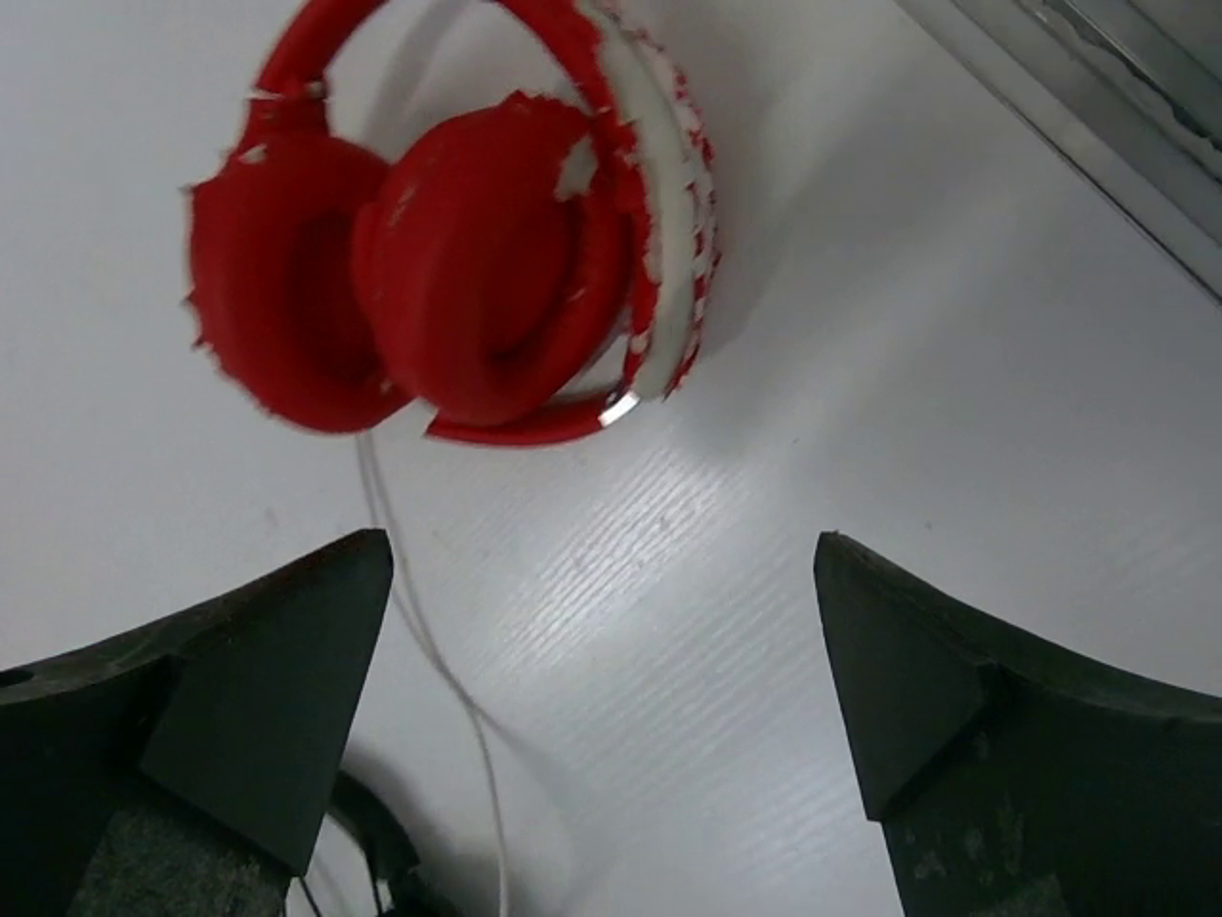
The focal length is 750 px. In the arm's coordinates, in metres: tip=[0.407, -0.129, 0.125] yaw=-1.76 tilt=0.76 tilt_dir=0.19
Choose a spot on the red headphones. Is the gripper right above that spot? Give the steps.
Red headphones: at (461, 276)
Where the gripper would land: (722, 457)
Offset right in the image ≈ -0.051 m
Offset up in the image ≈ 0.055 m
Image right, in the arm's axes = (cos(yaw), sin(yaw)) = (cos(-1.76), sin(-1.76)) = (-0.188, -0.982)
Image up, in the arm's axes = (-sin(yaw), cos(yaw)) = (0.982, -0.188)
Move = offset right × image right + offset up × image up = -0.051 × (-0.188, -0.982) + 0.055 × (0.982, -0.188) = (0.064, 0.040) m
Goal = tip + move = (0.407, -0.129) + (0.064, 0.040) = (0.471, -0.089) m
Distance to move = √(0.064² + 0.040²) = 0.075 m
Lined up (within 0.02 m)? 0.075 ≥ 0.02, so no
